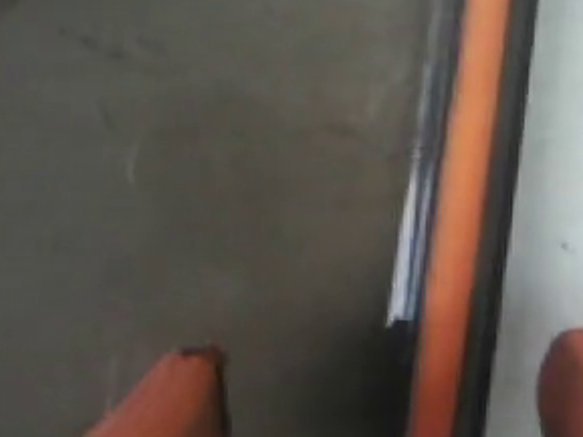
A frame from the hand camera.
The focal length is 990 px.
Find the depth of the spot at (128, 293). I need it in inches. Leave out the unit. 5.8
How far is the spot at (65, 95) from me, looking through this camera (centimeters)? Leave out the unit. 14.6
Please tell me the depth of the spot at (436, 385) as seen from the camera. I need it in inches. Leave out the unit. 5.5
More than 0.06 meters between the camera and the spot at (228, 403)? Yes
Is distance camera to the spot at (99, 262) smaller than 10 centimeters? No
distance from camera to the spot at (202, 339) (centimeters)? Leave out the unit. 14.7
